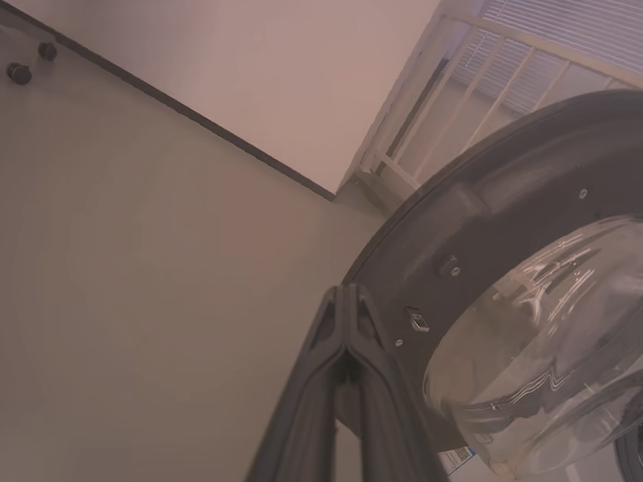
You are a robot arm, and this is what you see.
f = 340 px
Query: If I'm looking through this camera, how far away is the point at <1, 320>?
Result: 587 mm
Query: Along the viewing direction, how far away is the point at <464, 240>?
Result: 207 mm
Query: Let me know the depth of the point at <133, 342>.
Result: 664 mm
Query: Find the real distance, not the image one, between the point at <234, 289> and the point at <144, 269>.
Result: 209 mm
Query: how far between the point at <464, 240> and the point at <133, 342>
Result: 659 mm
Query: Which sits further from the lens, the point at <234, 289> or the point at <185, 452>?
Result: The point at <234, 289>
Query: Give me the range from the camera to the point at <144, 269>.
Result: 836 mm
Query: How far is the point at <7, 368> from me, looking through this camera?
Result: 531 mm
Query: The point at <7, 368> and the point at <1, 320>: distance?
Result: 100 mm
